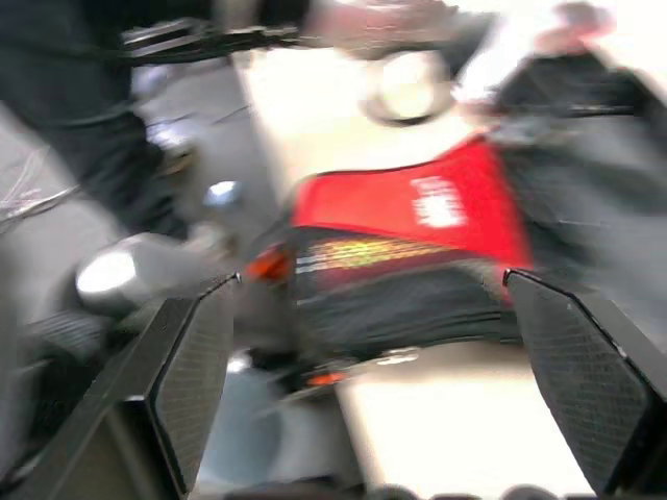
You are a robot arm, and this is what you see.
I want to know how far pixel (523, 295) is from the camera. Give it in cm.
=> about 10 centimetres
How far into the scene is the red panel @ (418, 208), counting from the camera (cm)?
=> about 25 centimetres
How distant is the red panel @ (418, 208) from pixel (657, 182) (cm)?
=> about 15 centimetres
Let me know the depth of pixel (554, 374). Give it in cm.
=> about 8 centimetres
